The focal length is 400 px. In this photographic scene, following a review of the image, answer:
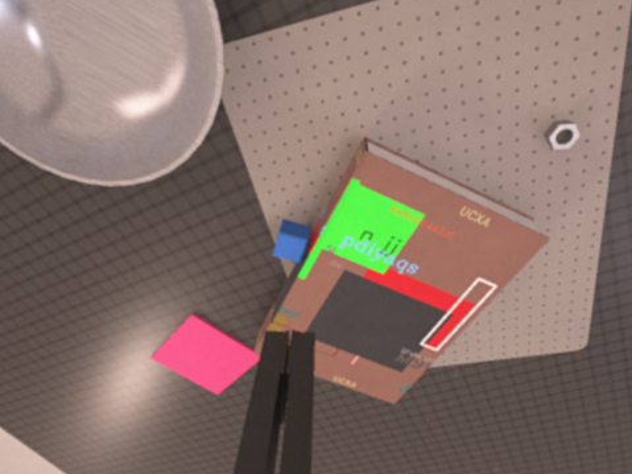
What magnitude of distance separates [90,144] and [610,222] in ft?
1.204

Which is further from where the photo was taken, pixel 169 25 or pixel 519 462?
pixel 519 462

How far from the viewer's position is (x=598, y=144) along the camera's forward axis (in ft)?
0.859

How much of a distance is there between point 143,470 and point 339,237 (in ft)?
1.526

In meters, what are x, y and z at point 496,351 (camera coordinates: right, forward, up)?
(0.168, 0.369, -0.106)

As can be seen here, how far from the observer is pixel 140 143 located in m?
0.257

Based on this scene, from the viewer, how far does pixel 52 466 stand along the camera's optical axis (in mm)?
1928

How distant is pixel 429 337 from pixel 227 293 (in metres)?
0.177

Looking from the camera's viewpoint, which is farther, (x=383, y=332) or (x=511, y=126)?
(x=383, y=332)

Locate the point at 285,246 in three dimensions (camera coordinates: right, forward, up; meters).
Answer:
(-0.022, 0.294, -0.007)

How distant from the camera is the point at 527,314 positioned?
343 mm

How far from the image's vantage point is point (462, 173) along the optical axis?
27.9 centimetres

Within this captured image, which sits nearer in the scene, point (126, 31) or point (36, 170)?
point (126, 31)

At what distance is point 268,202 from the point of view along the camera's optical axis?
30.1 centimetres

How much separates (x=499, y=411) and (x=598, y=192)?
0.831ft

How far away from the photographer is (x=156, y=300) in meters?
0.363

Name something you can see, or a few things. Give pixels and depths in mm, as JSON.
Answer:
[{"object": "book", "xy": [397, 271], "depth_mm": 293}, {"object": "bowl", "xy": [99, 74], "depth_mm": 255}, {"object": "nut", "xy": [564, 141], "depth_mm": 257}, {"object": "block", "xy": [292, 240], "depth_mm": 291}, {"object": "tile", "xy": [205, 354], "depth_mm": 394}]

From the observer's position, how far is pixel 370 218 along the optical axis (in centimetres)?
27.1
